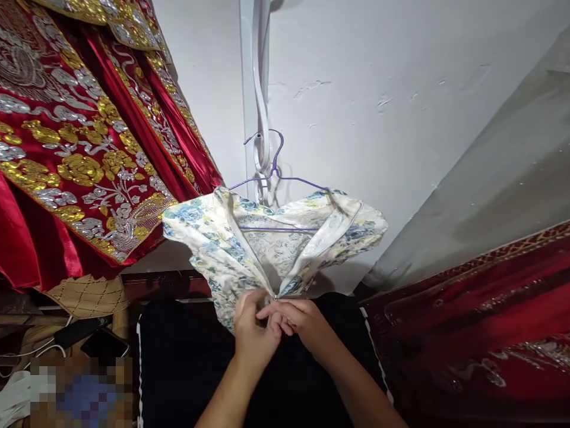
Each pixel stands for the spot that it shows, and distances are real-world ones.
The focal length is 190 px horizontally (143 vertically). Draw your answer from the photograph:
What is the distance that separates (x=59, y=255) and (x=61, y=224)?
0.056 m

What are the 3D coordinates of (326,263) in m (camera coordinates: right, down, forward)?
(0.074, 0.129, 0.410)

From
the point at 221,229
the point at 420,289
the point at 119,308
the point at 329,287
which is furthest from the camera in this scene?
the point at 329,287

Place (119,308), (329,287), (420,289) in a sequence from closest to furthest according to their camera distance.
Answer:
1. (119,308)
2. (420,289)
3. (329,287)

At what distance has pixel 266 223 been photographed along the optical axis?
0.375 meters

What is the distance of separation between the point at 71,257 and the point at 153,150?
26.1cm

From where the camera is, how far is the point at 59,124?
5.14 inches

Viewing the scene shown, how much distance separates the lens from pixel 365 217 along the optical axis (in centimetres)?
38.3

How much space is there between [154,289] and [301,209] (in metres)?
1.247

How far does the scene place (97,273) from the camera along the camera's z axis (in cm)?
25.8

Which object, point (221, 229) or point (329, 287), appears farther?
point (329, 287)

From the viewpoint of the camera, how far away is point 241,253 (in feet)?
1.032

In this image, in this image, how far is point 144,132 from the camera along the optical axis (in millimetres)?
261

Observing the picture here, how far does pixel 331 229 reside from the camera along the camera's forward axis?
0.348 m

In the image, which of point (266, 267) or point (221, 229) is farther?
point (266, 267)

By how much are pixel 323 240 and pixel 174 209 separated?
0.268 metres

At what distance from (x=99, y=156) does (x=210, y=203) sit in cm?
18.2

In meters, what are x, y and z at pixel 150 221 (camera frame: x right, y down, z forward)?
(-0.242, 0.020, 0.286)

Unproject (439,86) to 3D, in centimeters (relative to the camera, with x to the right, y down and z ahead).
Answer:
(24.5, -28.3, 39.8)

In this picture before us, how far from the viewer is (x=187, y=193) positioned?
1.272 feet

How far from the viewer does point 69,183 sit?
14.5 centimetres

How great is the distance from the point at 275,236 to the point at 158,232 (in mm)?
241
